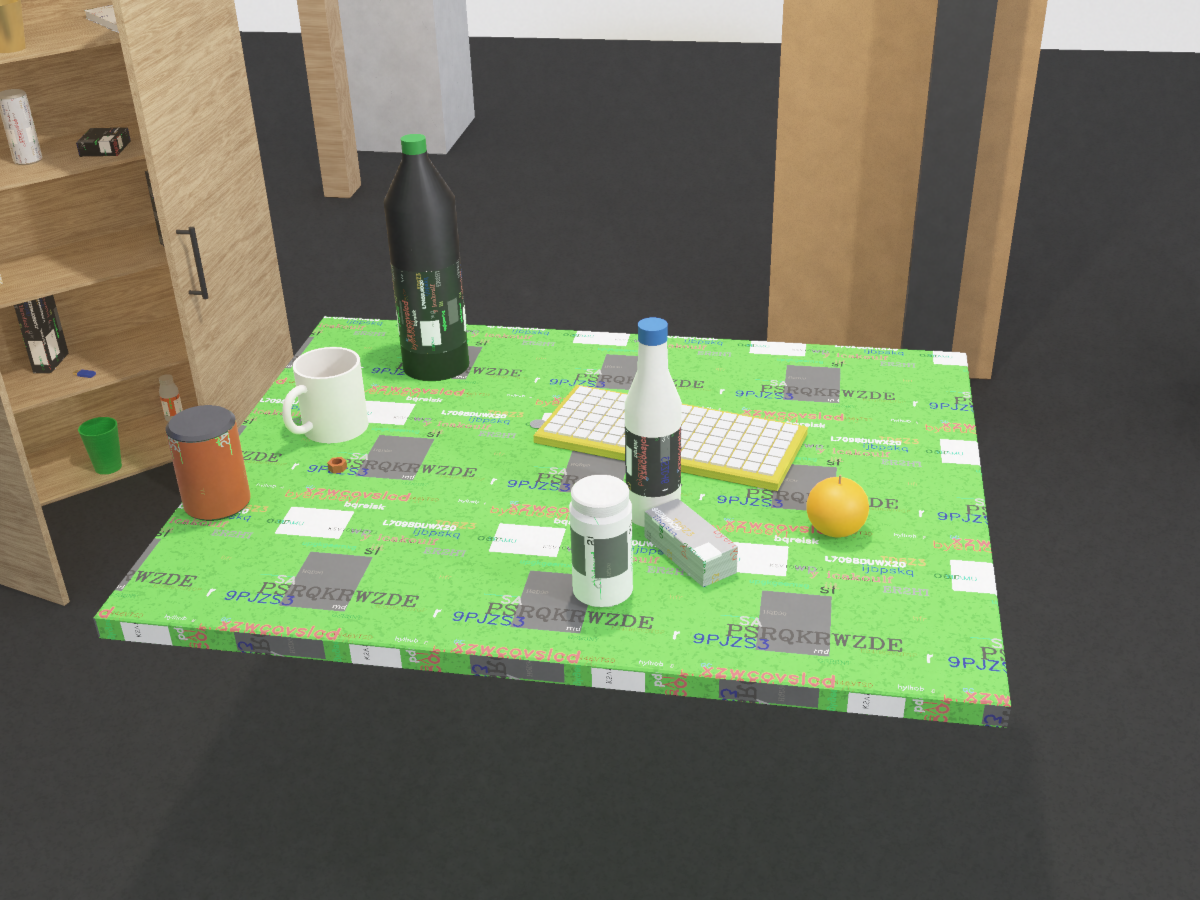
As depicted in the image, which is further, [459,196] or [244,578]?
[459,196]

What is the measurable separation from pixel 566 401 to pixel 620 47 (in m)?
4.268

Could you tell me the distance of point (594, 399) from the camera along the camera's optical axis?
1.647m

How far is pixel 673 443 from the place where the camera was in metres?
1.395

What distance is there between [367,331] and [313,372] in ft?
0.780

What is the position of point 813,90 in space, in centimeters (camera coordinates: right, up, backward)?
(45.5, 76.6, -283.8)

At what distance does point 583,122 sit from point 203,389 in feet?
8.429

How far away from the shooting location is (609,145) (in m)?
4.568

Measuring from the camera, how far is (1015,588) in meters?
2.466

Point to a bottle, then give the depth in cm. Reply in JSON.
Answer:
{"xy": [652, 425], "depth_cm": 137.4}

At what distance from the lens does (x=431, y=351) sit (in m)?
1.708

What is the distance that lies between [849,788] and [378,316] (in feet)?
6.355

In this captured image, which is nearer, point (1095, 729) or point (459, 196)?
point (1095, 729)

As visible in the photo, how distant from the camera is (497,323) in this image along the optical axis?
3.441 meters

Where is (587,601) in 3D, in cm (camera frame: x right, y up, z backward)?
(-1.2, -15.0, -132.2)

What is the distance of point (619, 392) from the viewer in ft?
5.467

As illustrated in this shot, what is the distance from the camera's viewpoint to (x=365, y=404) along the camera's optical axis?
1626mm

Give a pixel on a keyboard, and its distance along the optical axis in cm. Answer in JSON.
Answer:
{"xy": [703, 438], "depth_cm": 156.3}

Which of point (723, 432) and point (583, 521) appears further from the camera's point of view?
point (723, 432)
